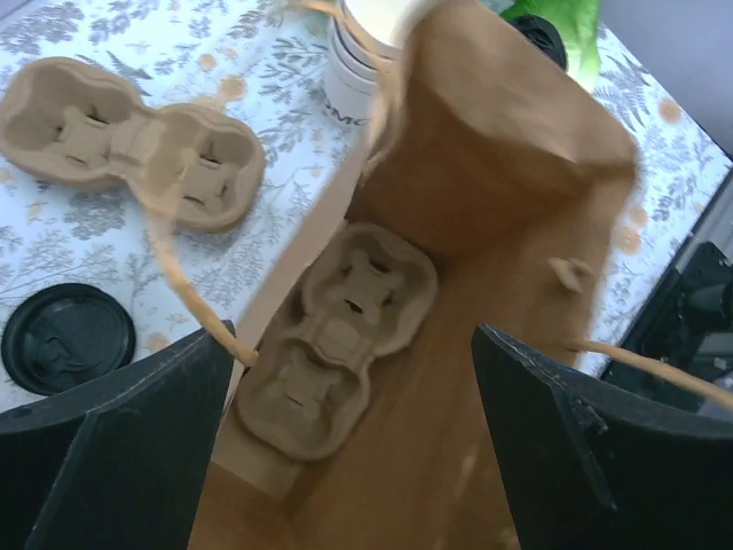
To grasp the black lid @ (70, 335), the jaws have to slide left.
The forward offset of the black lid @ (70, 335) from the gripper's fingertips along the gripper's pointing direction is 11.6 cm.
